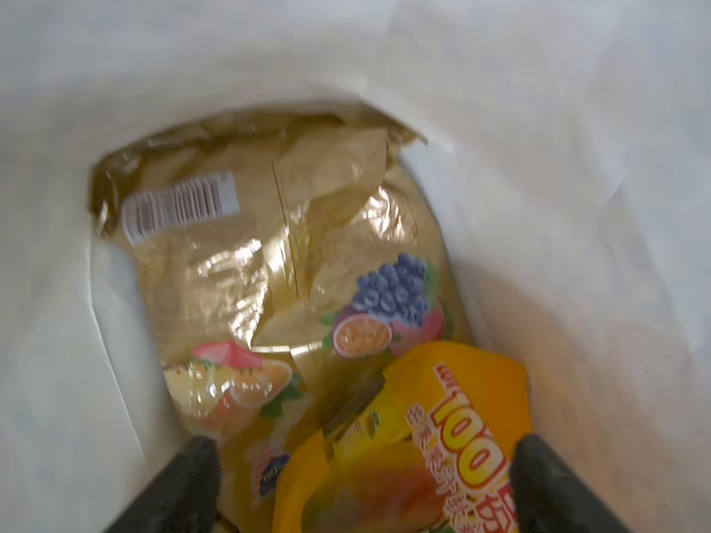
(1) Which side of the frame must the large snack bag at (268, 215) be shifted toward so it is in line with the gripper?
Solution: right
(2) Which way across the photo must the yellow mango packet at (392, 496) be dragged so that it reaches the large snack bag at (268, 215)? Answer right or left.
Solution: left
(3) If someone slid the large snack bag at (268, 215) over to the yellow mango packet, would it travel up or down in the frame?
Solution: down
